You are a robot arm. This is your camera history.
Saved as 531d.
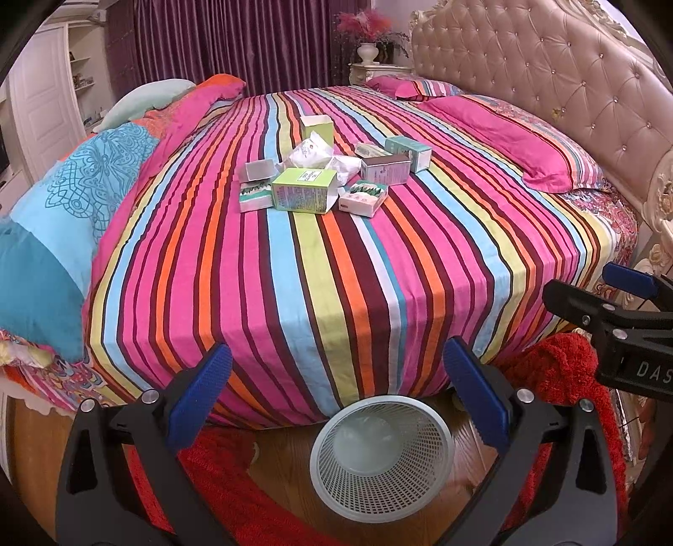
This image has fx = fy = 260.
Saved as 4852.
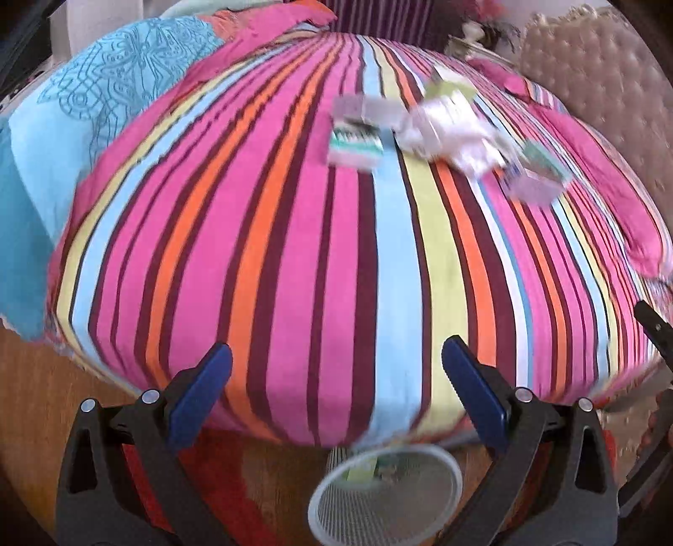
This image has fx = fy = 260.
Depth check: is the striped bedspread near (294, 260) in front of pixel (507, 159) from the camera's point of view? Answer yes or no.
Yes
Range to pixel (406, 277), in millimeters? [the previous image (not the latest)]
291 mm
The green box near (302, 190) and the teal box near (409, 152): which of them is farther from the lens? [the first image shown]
The teal box
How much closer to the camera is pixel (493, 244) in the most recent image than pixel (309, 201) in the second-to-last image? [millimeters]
148 mm
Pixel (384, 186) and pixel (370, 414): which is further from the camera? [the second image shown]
Pixel (384, 186)
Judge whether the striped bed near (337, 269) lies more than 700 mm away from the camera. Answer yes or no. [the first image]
No
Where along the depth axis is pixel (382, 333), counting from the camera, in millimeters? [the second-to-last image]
286 mm
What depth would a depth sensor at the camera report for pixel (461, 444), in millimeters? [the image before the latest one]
521 mm
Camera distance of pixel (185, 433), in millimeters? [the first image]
61 mm
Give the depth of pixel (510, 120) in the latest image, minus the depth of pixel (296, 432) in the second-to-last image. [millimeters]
-146 mm
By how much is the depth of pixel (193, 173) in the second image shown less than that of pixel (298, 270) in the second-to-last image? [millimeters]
84 mm
